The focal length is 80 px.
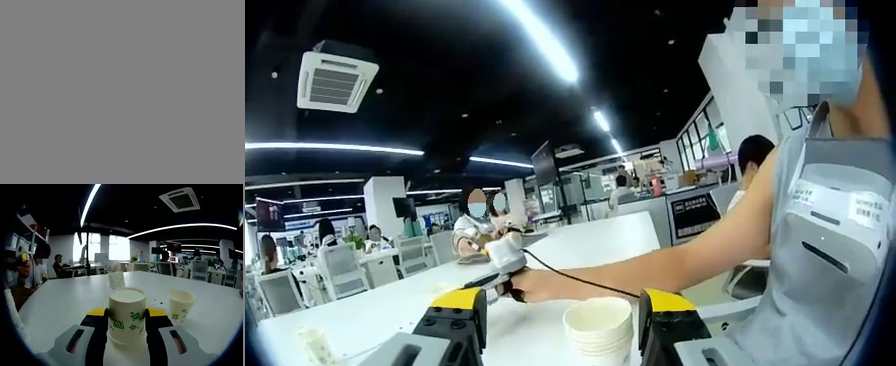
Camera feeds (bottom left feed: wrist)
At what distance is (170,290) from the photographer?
383 millimetres

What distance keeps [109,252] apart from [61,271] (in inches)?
144.26

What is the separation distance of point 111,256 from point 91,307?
5058 millimetres

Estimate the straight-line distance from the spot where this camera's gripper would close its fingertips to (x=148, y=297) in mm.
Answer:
221

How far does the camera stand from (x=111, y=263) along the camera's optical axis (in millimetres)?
5097

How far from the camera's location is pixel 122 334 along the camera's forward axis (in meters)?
0.086

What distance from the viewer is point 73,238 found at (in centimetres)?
371.4

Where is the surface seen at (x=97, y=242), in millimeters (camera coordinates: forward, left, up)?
(4497, 1677, 1857)

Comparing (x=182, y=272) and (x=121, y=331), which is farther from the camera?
(x=182, y=272)

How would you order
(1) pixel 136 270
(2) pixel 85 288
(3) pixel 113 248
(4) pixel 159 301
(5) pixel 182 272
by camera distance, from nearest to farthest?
(4) pixel 159 301 → (2) pixel 85 288 → (5) pixel 182 272 → (1) pixel 136 270 → (3) pixel 113 248

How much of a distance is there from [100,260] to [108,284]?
4.388 meters

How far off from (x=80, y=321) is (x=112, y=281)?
0.295 meters

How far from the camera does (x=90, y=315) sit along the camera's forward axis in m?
0.077

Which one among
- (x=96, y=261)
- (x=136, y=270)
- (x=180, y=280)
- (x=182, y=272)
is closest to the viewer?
(x=180, y=280)

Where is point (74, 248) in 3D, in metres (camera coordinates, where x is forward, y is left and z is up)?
(3.824, 2.940, 1.420)

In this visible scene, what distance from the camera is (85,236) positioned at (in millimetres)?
4046

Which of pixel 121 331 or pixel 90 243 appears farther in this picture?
pixel 90 243

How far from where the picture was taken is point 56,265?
5.207 ft

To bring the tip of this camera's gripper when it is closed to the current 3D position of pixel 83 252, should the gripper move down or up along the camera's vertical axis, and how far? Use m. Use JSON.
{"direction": "up", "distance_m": 0.310}

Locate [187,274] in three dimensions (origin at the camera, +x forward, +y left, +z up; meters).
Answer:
(1.918, -1.893, -0.038)

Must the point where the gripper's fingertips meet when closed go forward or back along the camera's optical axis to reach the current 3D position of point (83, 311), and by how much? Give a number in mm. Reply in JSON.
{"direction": "forward", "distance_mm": 86}

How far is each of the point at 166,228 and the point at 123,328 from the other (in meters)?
4.165

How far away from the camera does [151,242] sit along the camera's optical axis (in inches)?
237.86

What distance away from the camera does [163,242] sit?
5691 mm

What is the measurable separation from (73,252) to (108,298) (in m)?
4.728

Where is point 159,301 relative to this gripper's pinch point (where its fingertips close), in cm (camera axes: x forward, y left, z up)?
(15.9, -12.3, -5.8)

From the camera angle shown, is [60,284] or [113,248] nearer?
[60,284]
